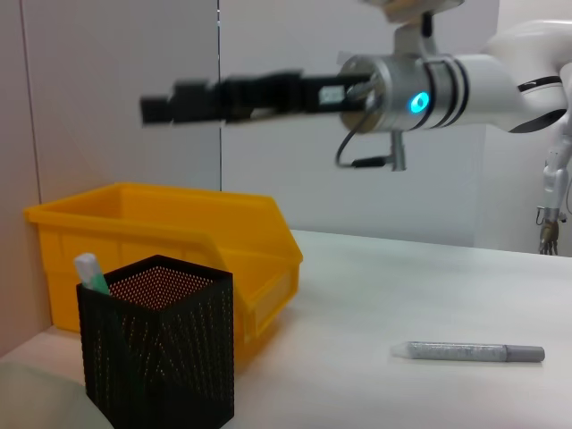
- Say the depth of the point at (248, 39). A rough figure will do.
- 83 centimeters
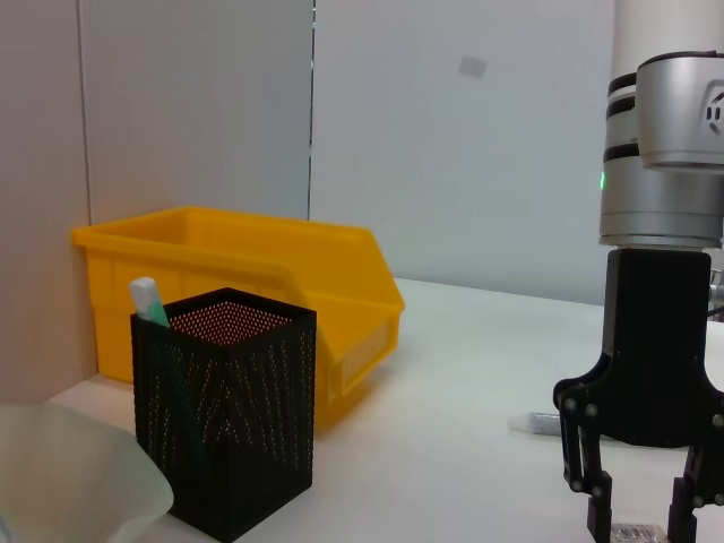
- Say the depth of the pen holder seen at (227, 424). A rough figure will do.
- 34 centimeters
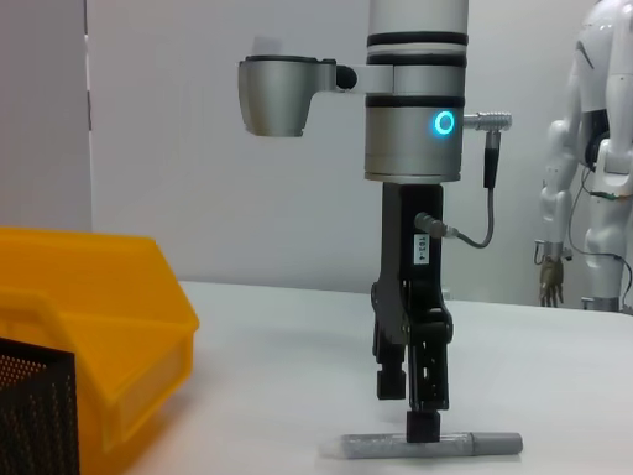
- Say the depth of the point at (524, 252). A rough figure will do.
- 261 centimeters
